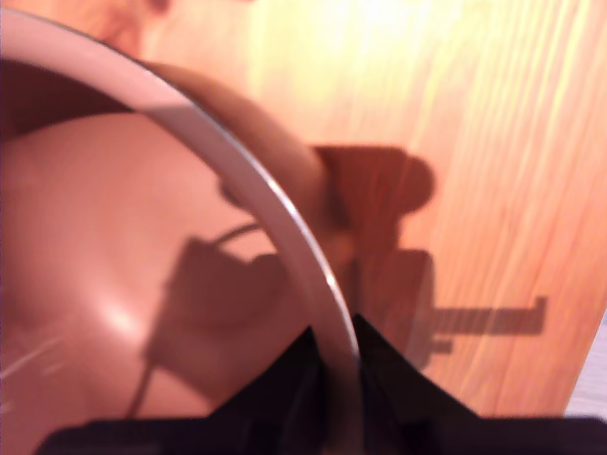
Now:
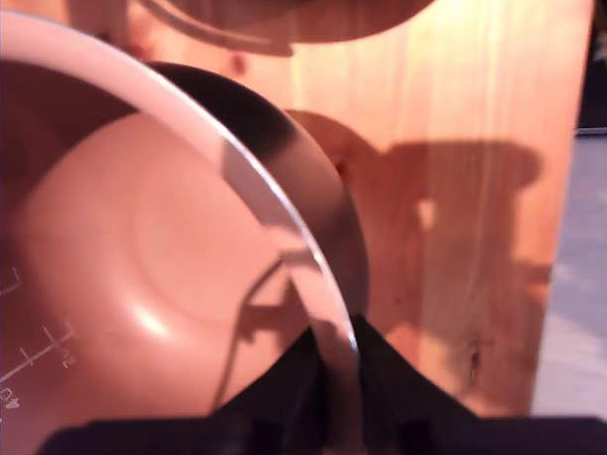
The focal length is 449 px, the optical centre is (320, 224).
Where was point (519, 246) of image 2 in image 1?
[549, 333]
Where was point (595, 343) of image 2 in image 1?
hidden
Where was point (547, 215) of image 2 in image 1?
[595, 296]
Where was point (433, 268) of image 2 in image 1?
[423, 349]
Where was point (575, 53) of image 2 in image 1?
out of view
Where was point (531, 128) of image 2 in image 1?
[601, 173]
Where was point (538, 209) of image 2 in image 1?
[585, 286]
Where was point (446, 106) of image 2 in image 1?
[487, 120]
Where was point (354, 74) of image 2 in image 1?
[355, 47]
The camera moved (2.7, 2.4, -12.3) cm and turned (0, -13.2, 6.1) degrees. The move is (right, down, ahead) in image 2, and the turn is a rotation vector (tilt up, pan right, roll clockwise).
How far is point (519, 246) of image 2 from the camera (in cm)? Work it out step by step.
Same point in image 1: (549, 333)
Lens distortion: small
Corrected for the turn = (549, 333) rotated by (0, 13.2, -6.1) degrees = (713, 316)
Disparity in x = 713 - 519 = 194 px
Pixels from centre = 713 - 320 = 393 px
Depth = (focal length * move right - pixels from centre * move ahead) / disparity = (449 * 2.7 - 393 * (-12.3)) / 194 = (1212.3 - (-4833.9)) / 194 = 6046.2 / 194 = 31.2 cm
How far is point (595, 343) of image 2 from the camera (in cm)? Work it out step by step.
Same point in image 1: hidden, so can't triangulate
Depth by eye ≈ 103.7 cm
